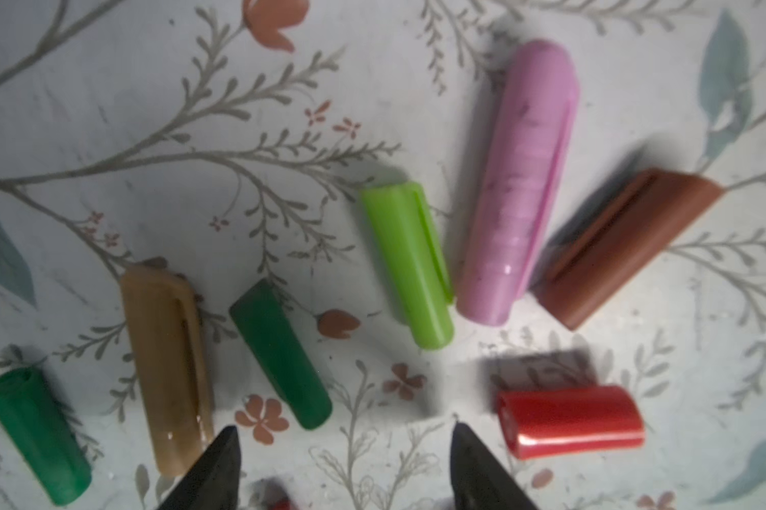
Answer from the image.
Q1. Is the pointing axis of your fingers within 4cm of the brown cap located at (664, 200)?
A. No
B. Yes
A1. A.

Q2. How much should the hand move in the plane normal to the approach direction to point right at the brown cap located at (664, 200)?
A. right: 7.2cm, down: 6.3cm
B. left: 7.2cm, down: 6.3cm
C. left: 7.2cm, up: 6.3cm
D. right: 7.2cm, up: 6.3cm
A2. D.

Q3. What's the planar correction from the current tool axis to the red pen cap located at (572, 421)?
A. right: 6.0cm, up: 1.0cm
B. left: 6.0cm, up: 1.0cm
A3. A.

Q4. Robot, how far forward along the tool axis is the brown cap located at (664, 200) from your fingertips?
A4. 1.0cm

